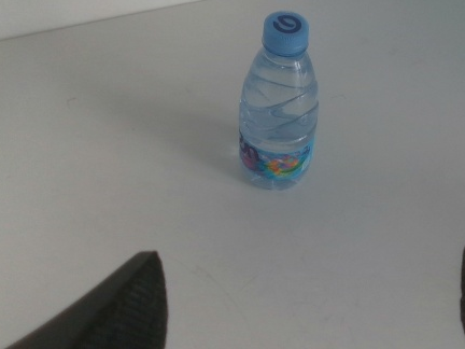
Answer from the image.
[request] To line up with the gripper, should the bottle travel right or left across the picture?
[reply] Right
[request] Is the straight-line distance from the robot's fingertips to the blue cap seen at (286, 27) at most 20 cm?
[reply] No
